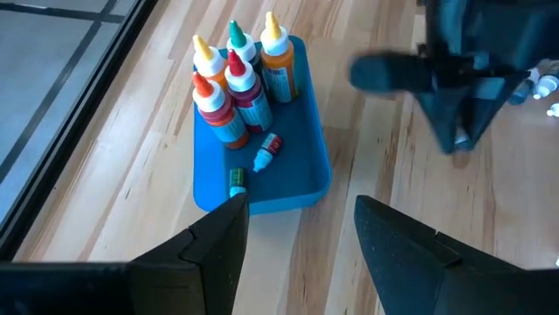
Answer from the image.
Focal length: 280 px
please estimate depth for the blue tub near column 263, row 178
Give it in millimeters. 322 mm.
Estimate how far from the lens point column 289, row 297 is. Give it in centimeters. 27 cm.
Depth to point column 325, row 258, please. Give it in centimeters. 28 cm.
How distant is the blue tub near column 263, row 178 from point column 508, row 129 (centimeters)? 28 cm.
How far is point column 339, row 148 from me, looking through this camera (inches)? 13 in.
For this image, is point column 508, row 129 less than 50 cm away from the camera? Yep.
